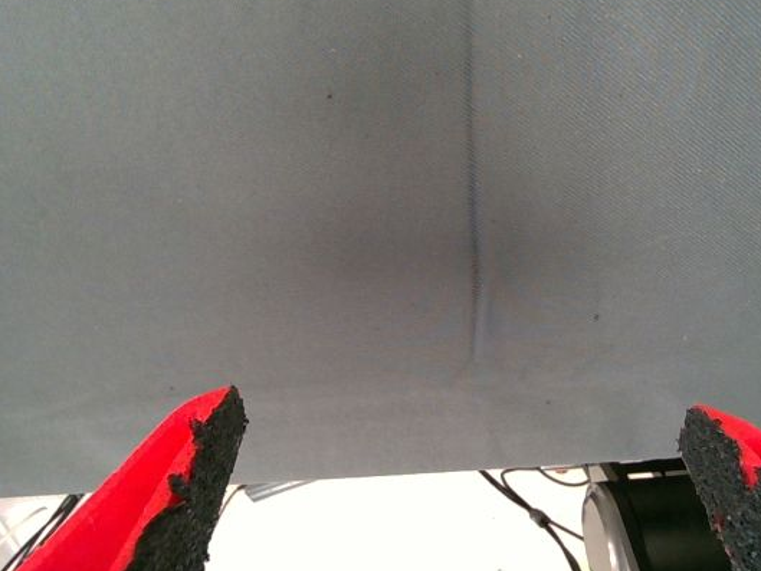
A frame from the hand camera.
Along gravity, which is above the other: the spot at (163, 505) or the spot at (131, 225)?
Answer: The spot at (163, 505).
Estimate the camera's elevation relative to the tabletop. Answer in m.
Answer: 0.181 m.
